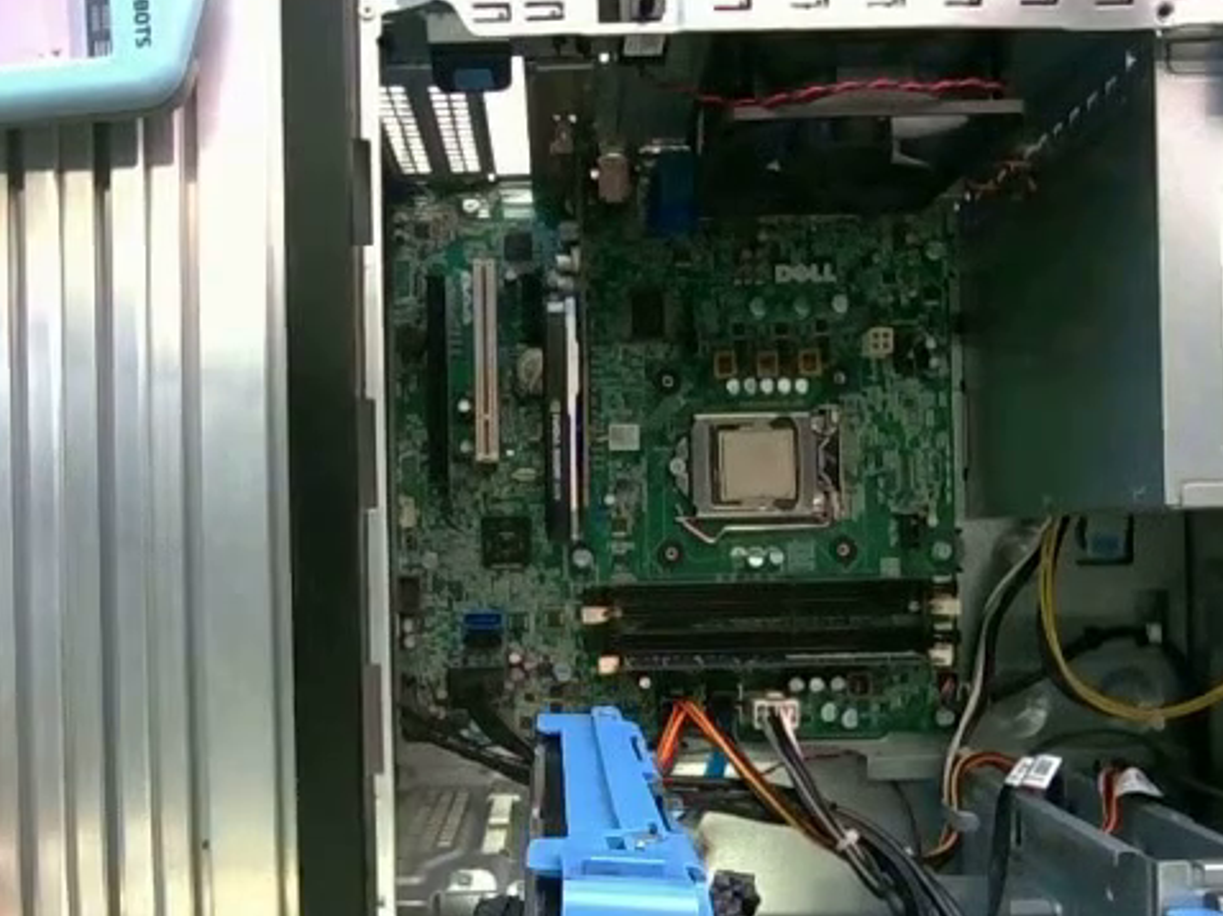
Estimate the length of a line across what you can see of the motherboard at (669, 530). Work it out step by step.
True span ~ 20.5 cm
Edge pixels: (665, 708), (677, 233)
Apparent span = sqrt((677 - 665)**2 + (708 - 233)**2) = 475 px
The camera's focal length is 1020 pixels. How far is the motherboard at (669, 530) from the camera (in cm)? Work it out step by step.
Depth = focal length * true span / apparent span = 1020 * 20.5 / 475 = 44.0 cm
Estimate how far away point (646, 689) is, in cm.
43.3
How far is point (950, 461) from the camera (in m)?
0.441
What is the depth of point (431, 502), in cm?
43.9
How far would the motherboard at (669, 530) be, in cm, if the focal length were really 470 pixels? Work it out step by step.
Depth = focal length * true span / apparent span = 470 * 20.5 / 475 = 20.3 cm
